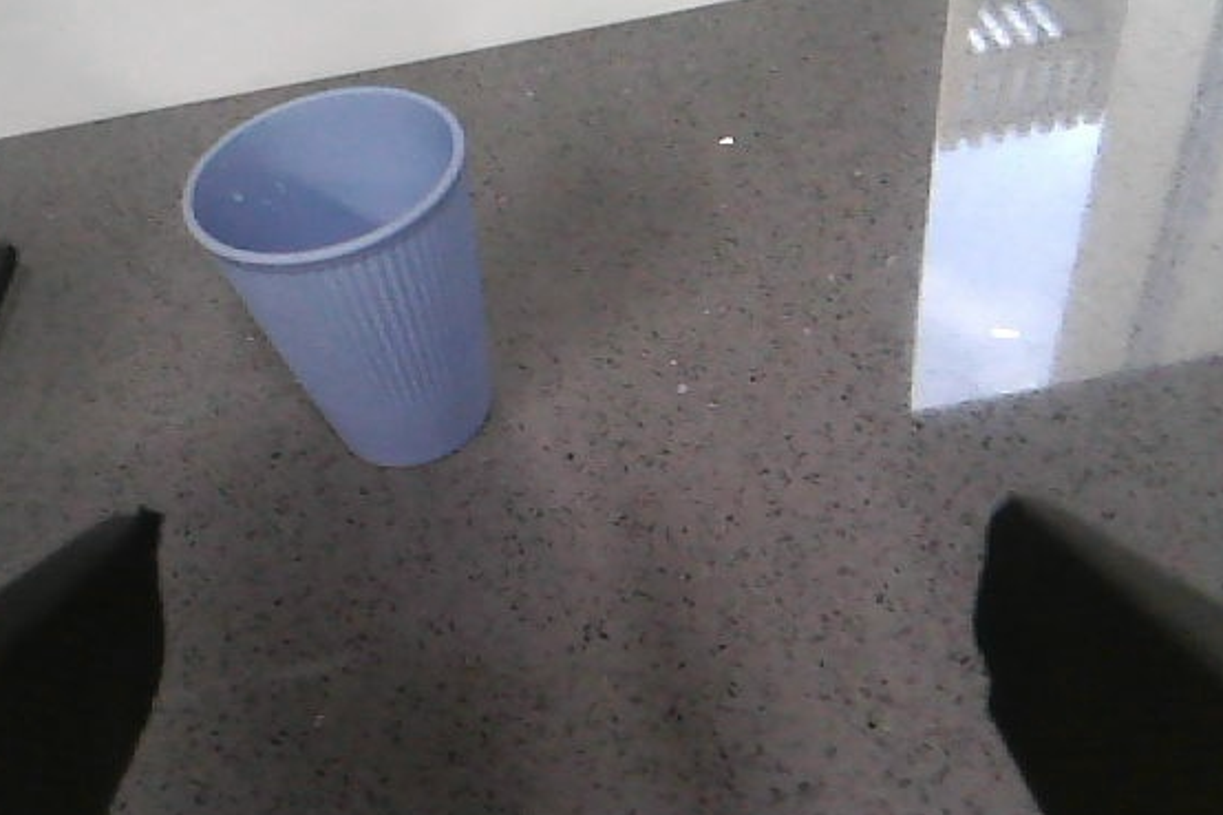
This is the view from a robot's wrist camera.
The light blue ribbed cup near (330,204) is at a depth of 35.1 centimeters.
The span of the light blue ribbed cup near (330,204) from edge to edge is 7.0 centimeters.
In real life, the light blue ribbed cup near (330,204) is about 11.8 centimeters long.
